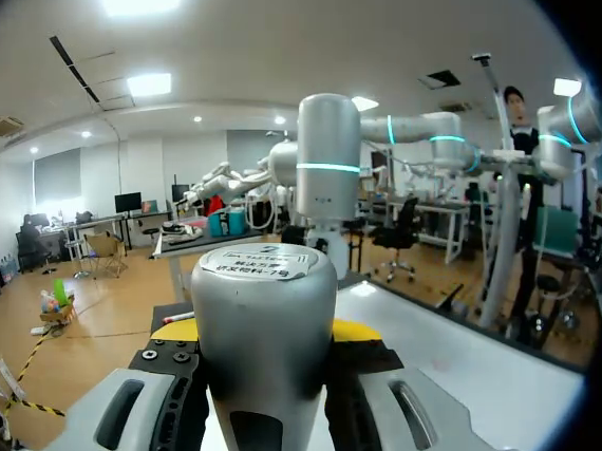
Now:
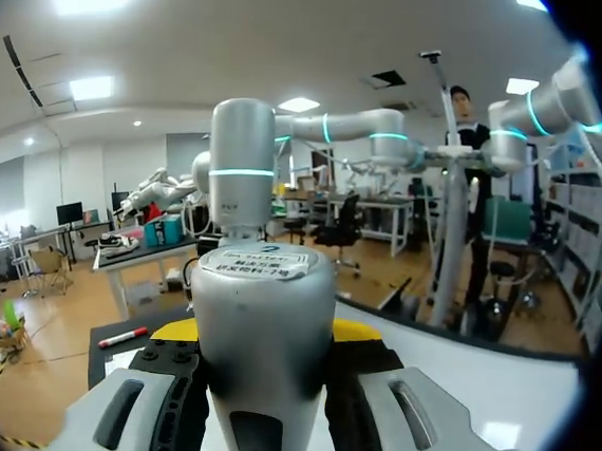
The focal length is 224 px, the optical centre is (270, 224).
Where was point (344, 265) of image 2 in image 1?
[400, 268]
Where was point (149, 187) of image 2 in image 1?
[215, 179]
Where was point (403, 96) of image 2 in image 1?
[459, 97]
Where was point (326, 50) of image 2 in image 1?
[382, 49]
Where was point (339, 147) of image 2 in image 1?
[399, 148]
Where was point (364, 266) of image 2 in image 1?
[419, 271]
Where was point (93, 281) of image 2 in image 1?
[149, 267]
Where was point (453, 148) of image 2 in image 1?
[507, 152]
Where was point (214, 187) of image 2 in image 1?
[303, 180]
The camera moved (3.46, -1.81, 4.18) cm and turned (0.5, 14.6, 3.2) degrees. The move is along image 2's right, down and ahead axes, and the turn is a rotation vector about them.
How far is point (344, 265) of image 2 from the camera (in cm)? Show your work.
Same point in image 1: (400, 268)
Lens distortion: too large to triangulate
Depth by eye: about 265.8 cm
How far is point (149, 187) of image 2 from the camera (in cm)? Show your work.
Same point in image 1: (215, 179)
Lens distortion: too large to triangulate
Depth by eye: about 128.6 cm
